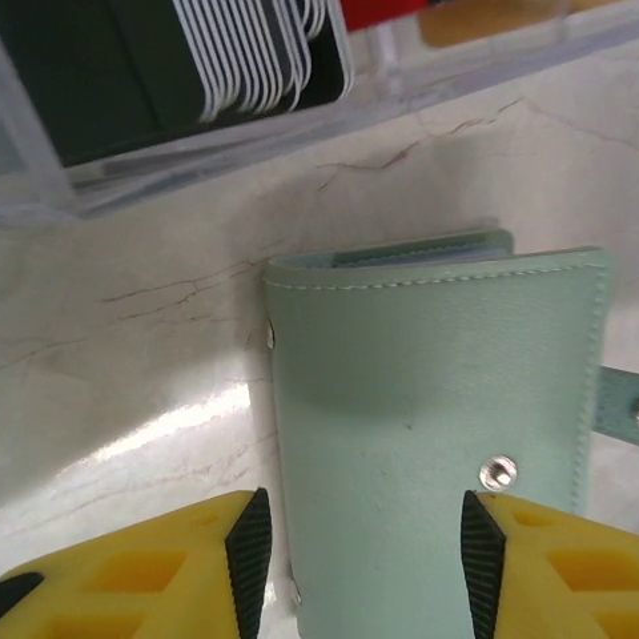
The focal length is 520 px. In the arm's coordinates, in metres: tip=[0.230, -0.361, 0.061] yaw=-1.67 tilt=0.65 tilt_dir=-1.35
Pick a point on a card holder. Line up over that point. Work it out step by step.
Card holder: pixel (433, 358)
Where the gripper would land: (267, 434)
Offset right in the picture: about 0.027 m
Offset up in the picture: about 0.022 m
Picture right, in the arm's axes = (cos(yaw), sin(yaw)) = (cos(-1.67), sin(-1.67)) = (-0.099, -0.995)
Picture up, in the arm's axes = (-sin(yaw), cos(yaw)) = (0.995, -0.099)
Move = offset right * picture right + offset up * picture up = 0.027 * (-0.099, -0.995) + 0.022 * (0.995, -0.099) = (0.019, -0.029) m
New position = tip + move = (0.230, -0.361) + (0.019, -0.029) = (0.249, -0.390) m
Length of the move = sqrt(0.019^2 + (-0.029)^2) = 0.035 m
Lined up to begin with (within 0.02 m)? 0.035 >= 0.02, so no
